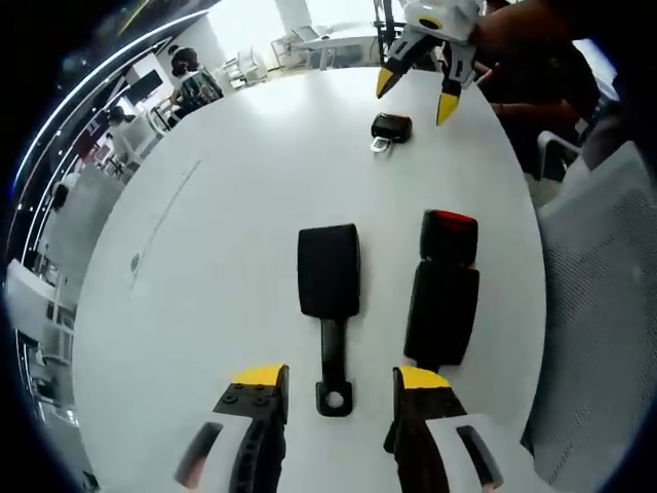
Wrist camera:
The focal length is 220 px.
[request] I need to know which of the surface at (340,123) and the surface at (327,357) is farther from the camera. Answer in JSON.
[reply] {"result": "surface at (340,123)"}
[request] I need to know which of the surface at (387,369) and the surface at (182,363) is farther from the camera. Answer in JSON.
[reply] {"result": "surface at (182,363)"}
[request] I need to know which of the surface at (262,225) and the surface at (397,272) is farther from the camera. Answer in JSON.
[reply] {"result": "surface at (262,225)"}
